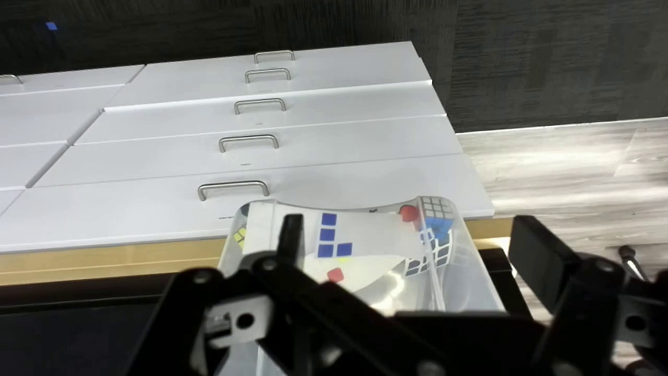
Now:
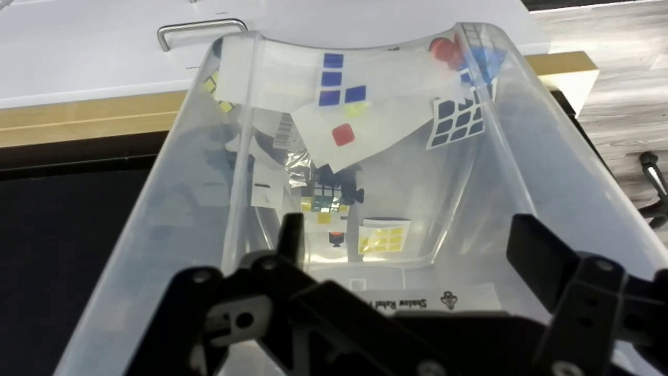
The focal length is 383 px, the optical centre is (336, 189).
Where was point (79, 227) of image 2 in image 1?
[128, 350]
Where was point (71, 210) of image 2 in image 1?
[123, 335]
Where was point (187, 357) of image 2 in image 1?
on the gripper
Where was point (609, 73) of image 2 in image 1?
[578, 179]
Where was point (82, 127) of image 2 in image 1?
[137, 267]
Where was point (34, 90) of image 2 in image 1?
[101, 234]
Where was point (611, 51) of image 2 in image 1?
[576, 161]
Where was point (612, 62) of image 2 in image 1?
[579, 169]
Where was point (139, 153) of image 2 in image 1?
hidden
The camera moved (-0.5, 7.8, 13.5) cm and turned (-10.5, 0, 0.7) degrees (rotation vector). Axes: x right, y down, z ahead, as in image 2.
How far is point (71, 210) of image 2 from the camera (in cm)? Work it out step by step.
Match in image 1: (123, 335)
Lens distortion: small
With the camera's turn undone = (123, 335) rotated by (10.5, 0, -0.7) degrees = (135, 261)
Disparity in x = 135 − 71 = 64 px
Pixels from centre = 135 − 336 = -201 px
Depth = (focal length × move right − pixels from centre × move ahead) / disparity = (383 × (-0.5) − (-201) × 13.5) / 64 = (-191.5 − (-2713.5)) / 64 = 2522 / 64 = 39.4 cm
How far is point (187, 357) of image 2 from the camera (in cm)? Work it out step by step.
Match in image 1: it moves with the camera, so can't triangulate
Depth ≈ 8.0 cm
